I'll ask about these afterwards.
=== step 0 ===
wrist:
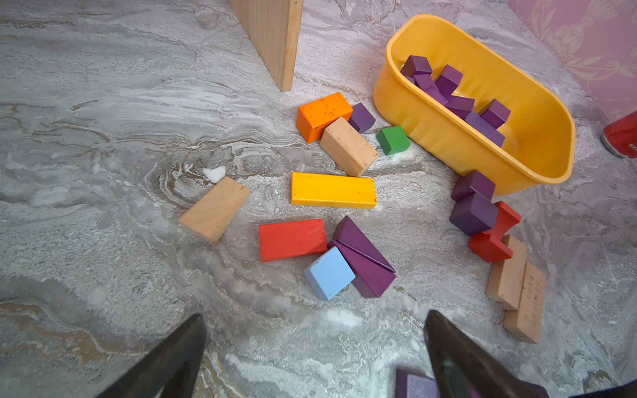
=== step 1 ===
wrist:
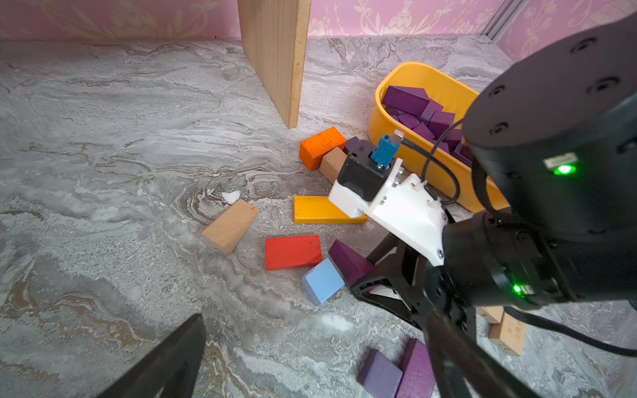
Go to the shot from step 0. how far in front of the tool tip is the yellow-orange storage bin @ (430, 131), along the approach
0.209 meters
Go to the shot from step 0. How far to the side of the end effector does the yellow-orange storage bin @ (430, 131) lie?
Right: 0.137 meters
